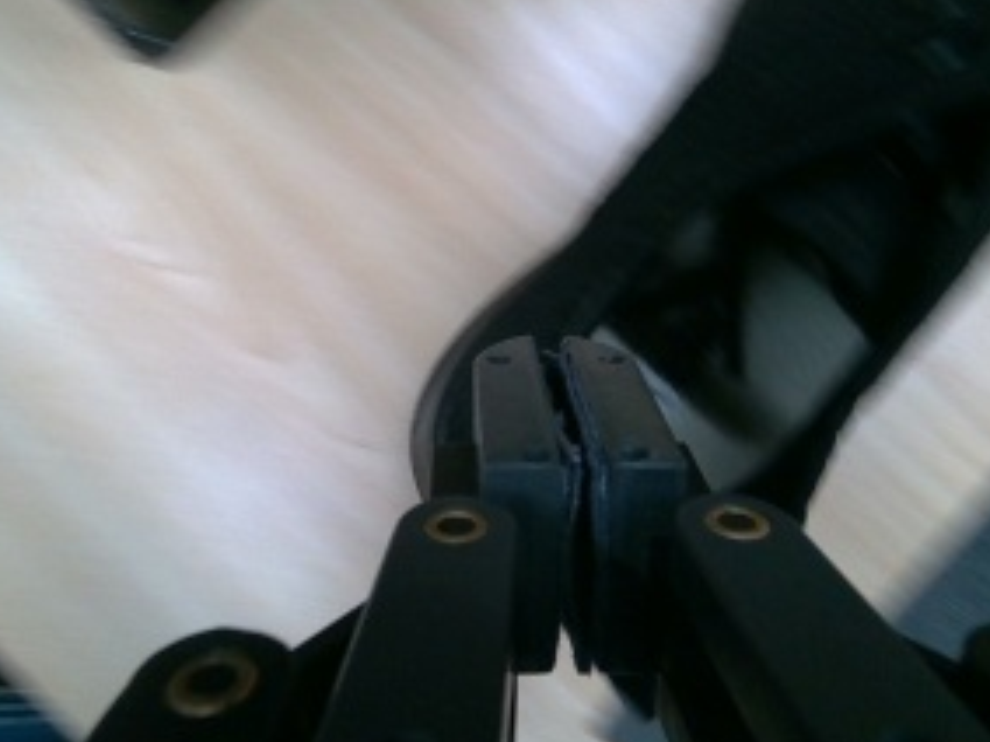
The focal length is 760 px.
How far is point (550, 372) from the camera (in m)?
0.116
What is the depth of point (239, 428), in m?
0.221
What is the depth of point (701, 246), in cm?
22.3
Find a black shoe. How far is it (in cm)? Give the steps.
Position in the image: (778, 243)
Endpoints: (667, 126), (931, 304)
Size in pixels = sqrt((931 - 667)^2 + (304 - 126)^2) = 318 px
True size: about 9.6 cm
Distance = focal length * true size / size in pixels = 760 * 9.6 / 318 = 22.9 cm
